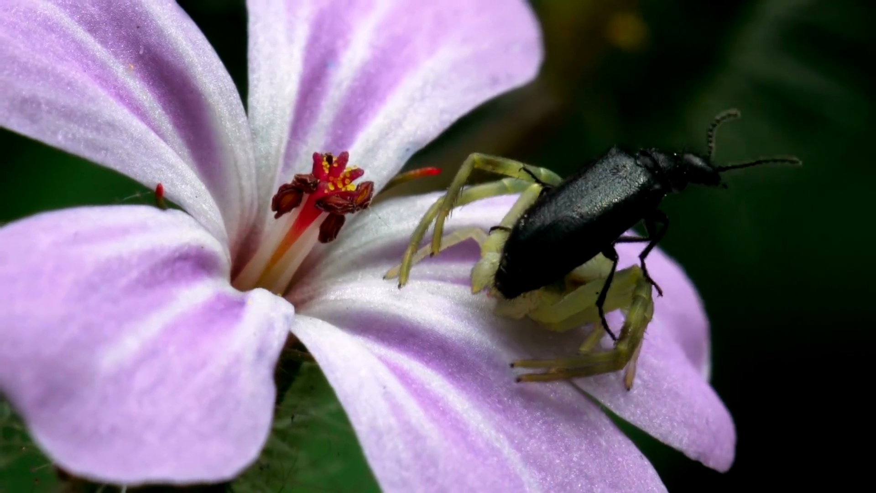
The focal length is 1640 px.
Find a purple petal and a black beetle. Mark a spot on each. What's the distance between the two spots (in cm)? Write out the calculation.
Purple petal: at (507, 341), depth ≈ 3.8 cm
Black beetle: at (602, 212), depth ≈ 3.6 cm
Gap in the image plane ≈ 0.4 cm
Depth gap = 3.8 − 3.6 = 0.2 cm
Straight-line distance = √(gap in the image plane² + depth gap²) = √(0.4² + 0.2²) = 0.4 cm
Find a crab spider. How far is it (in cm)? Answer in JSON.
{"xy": [550, 296], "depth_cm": 3.7}
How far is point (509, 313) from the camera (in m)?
0.04
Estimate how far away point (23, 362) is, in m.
0.03
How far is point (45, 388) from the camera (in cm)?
3.0
